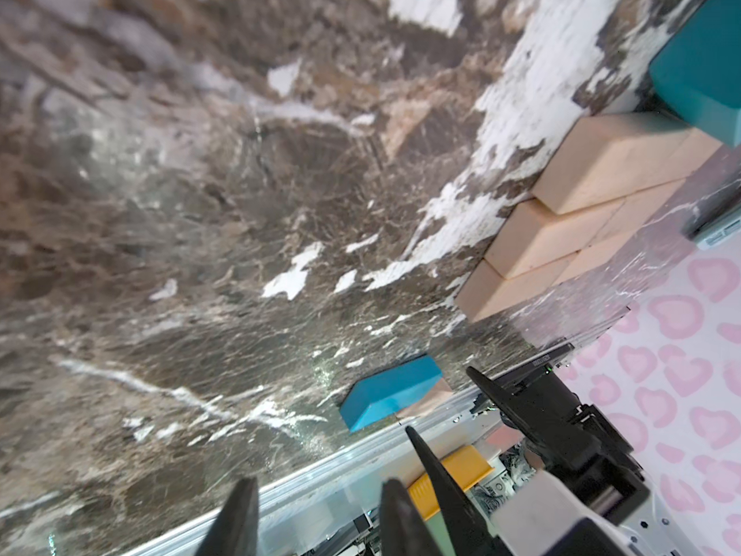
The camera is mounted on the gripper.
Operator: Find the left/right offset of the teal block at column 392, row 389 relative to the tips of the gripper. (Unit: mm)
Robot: 40 millimetres to the right
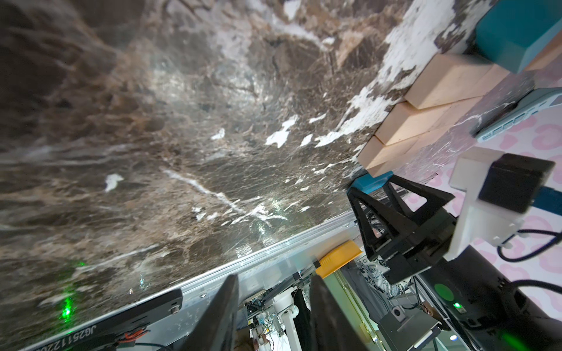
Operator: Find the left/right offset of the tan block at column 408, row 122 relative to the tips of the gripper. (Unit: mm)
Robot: 102 millimetres to the right
